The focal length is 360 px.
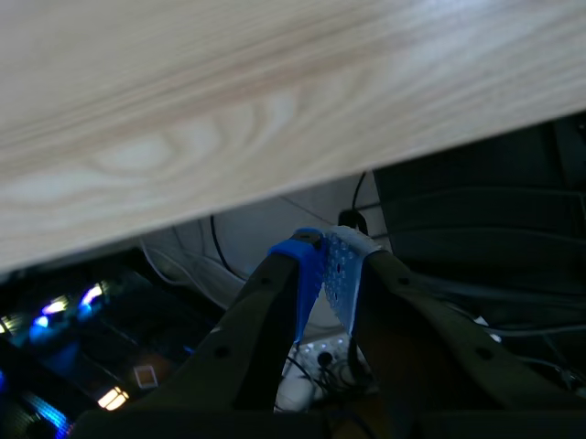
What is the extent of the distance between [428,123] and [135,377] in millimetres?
776

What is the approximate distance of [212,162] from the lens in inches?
5.48

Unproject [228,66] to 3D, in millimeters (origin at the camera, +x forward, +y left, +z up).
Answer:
(134, 25, 60)

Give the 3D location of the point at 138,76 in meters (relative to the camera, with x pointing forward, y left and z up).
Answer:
(0.140, 0.062, 0.059)

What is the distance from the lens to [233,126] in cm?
13.6

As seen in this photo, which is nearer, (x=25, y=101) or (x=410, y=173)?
(x=25, y=101)

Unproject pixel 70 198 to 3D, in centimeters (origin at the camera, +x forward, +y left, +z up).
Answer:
(15.2, 9.6, 1.2)

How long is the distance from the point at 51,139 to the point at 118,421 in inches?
5.77

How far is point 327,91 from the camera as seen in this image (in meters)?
0.13

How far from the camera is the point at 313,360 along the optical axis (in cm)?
90.0

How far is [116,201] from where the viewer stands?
148 mm

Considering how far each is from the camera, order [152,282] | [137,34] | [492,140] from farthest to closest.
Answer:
[152,282], [492,140], [137,34]

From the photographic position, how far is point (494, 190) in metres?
0.34

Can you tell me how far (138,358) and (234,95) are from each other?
2.478 ft

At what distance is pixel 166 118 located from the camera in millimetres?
140

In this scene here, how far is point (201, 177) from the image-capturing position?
0.462 feet

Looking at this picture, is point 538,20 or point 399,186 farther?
point 399,186

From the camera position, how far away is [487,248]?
0.34m

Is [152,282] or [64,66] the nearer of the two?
[64,66]

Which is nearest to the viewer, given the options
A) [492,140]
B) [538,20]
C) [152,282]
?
[538,20]

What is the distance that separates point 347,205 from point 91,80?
2.478ft

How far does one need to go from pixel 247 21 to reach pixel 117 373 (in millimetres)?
806

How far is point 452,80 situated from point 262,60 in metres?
0.07
